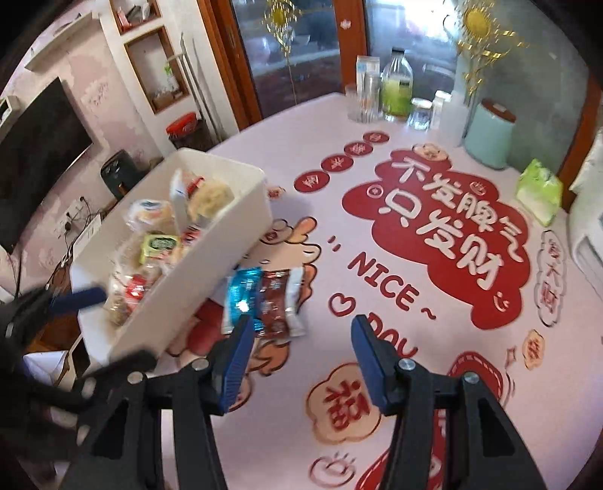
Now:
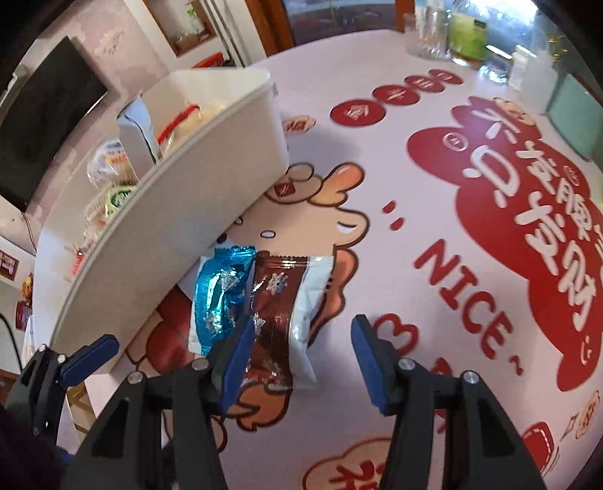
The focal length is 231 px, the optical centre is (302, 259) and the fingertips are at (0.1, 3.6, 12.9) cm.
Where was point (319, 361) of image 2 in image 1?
[303, 323]
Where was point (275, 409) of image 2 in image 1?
[282, 356]
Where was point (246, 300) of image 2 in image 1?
[258, 296]
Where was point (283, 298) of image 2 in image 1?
[279, 292]
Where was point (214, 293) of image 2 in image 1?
[241, 293]
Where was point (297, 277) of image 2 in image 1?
[284, 281]
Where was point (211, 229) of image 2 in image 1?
[231, 262]
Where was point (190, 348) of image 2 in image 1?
[223, 332]
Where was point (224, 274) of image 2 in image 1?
[246, 283]
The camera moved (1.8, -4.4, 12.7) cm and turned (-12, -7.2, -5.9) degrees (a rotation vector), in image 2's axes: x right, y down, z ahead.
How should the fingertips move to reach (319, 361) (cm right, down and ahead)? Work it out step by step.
Match in image 1: (303, 323)
Lens distortion: small
With the camera's turn undone = (303, 323) rotated by (12, 7.2, 5.9) degrees = (328, 275)
Parallax in y = 275 − 361 = -86 px
Pixels from centre = 275 − 259 = 16 px
Depth = (focal length × move down − pixels from centre × move ahead) ÷ parallax = (231 × (-4.4) − 16 × 12.7) ÷ (-86) = (-1016.4 − 203.2) ÷ (-86) = -1219.6 ÷ (-86) = 14.2 cm
Right of the camera ≈ 1.1 cm
Down from the camera ≈ 6.7 cm
From the fingertips = (right, down, depth) − fingertips = (1.1, 6.7, 14.2) − (0.1, 3.6, 12.9) = (1.0, 3.1, 1.3) cm
Between the fingers? no
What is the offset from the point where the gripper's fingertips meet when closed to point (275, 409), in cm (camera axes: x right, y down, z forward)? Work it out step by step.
Match in image 1: (282, 356)
Lens distortion: too large to triangulate
Estimated depth ≈ 12.6 cm
Right of the camera ≈ -1.7 cm
Down from the camera ≈ 9.7 cm
From the fingertips = (right, down, depth) − fingertips = (-1.7, 9.7, 12.6) − (0.1, 3.6, 12.9) = (-1.8, 6.1, -0.3) cm
Between the fingers? no
